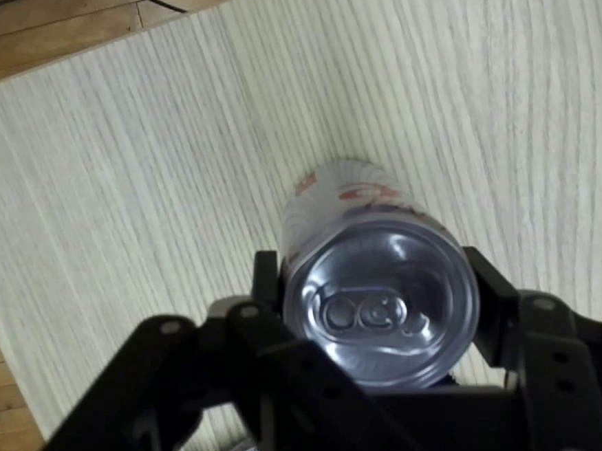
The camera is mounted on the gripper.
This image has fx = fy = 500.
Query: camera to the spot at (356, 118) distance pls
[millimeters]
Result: roughly 229 mm
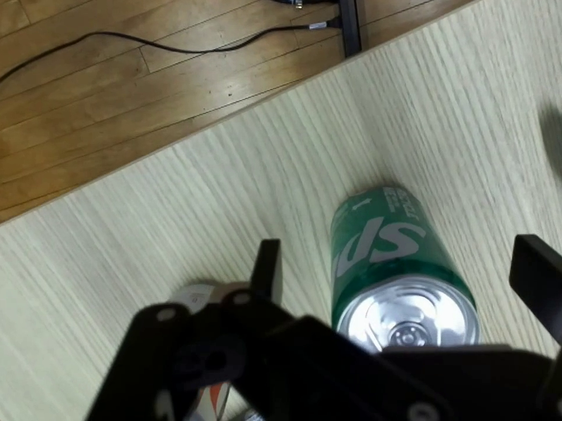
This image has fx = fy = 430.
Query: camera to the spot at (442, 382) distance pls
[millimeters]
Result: roughly 81 mm
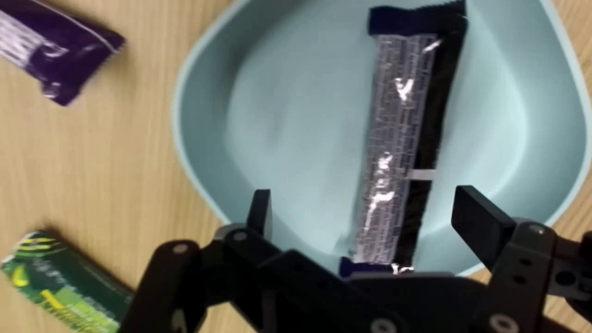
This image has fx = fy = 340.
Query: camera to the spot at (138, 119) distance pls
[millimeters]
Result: roughly 201 mm
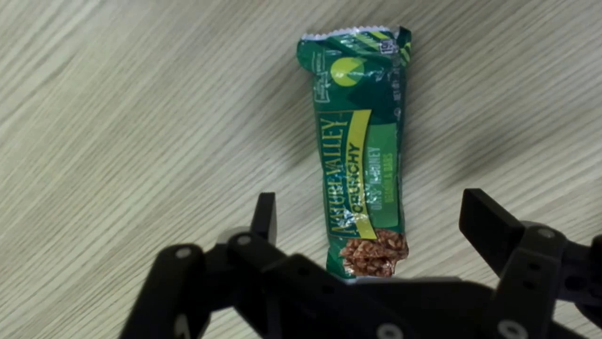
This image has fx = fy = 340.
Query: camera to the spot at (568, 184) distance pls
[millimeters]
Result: roughly 178 mm
